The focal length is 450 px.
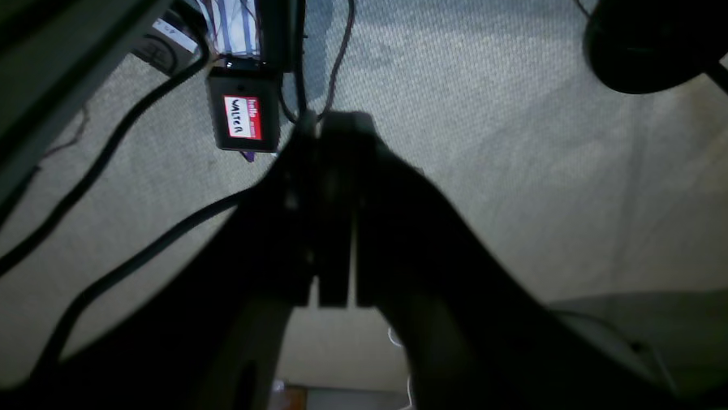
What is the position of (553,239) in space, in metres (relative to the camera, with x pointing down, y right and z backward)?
(0.052, 0.286, -0.693)

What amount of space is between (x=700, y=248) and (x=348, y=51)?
24.90 inches

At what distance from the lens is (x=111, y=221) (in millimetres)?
598

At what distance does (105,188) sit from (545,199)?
1.939 feet

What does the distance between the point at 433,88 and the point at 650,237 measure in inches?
17.21

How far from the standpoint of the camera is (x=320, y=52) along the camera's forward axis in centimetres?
46.9

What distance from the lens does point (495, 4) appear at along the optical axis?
443 millimetres

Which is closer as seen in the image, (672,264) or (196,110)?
(196,110)

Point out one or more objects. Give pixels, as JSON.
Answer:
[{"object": "red-and-white label", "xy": [243, 118]}]

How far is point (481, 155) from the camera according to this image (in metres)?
0.574

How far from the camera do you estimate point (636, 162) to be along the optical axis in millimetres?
591

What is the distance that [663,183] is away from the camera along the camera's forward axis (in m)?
0.618

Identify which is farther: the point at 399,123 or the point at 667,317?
the point at 667,317

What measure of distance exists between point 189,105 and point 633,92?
0.504 meters

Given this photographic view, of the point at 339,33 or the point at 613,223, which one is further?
the point at 613,223

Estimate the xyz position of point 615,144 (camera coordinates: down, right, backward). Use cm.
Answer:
(-7.6, 31.3, -56.9)

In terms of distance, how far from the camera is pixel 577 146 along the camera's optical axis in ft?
1.866

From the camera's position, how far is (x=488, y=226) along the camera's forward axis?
0.667 metres
